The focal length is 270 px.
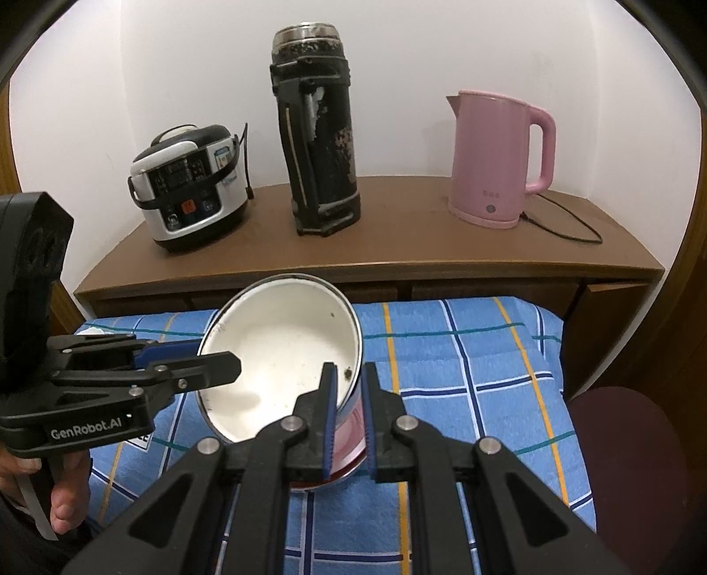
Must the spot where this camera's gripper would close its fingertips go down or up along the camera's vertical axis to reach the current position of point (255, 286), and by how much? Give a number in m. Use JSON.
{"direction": "up", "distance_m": 0.046}

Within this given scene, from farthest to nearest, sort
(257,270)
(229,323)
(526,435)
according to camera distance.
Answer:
(257,270) → (526,435) → (229,323)

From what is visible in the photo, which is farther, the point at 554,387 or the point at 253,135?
the point at 253,135

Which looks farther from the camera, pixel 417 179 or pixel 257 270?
pixel 417 179

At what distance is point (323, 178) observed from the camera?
1.155 ft

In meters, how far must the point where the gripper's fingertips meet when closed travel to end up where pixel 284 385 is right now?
0.06

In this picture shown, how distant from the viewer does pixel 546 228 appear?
1.290 ft

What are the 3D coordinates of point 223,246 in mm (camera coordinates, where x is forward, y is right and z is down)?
(415, -204, -90)

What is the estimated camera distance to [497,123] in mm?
293

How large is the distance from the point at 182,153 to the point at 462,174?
0.45 metres

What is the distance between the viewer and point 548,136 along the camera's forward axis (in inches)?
11.56

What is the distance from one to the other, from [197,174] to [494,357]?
486 mm

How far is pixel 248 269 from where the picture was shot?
35.4 centimetres

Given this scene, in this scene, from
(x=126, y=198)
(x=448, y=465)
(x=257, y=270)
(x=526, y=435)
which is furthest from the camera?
(x=126, y=198)

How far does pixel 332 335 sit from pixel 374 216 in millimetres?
327

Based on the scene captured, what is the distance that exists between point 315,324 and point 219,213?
13.43 inches

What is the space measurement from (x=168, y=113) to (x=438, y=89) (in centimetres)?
70.0

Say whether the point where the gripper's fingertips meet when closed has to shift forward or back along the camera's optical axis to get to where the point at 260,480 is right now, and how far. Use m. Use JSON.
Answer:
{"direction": "back", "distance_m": 0.074}

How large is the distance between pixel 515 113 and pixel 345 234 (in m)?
0.34

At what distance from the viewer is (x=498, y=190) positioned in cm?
35.7

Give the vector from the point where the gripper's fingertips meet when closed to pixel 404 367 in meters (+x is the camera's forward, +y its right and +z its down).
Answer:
(0.142, 0.061, 0.034)

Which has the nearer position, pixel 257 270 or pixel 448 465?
pixel 448 465

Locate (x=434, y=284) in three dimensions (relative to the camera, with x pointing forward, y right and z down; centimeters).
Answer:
(36.0, 12.3, -2.2)

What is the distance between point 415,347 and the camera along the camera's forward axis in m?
0.29

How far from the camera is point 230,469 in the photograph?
6.3 cm

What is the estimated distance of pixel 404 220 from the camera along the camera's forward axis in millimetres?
426

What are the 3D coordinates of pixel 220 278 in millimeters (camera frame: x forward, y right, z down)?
(357, -179, -31)
